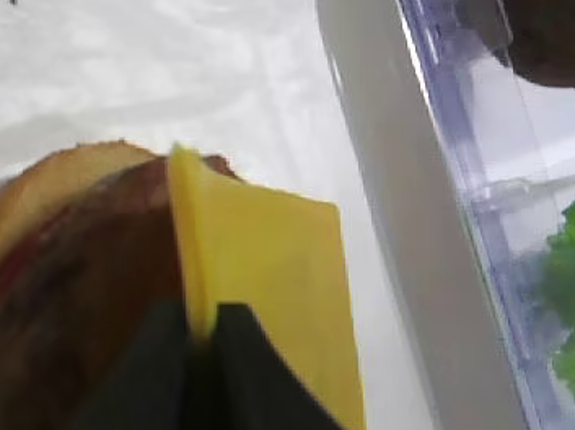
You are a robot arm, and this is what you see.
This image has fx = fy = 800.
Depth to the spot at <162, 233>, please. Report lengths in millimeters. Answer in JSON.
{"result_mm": 148}
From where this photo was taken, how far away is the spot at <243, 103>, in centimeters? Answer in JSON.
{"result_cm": 22.7}
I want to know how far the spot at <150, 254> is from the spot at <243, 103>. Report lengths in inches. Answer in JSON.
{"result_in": 3.6}
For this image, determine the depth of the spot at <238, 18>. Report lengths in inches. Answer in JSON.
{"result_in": 9.1}
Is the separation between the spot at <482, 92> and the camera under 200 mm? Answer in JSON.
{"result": false}
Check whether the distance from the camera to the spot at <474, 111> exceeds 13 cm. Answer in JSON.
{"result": true}
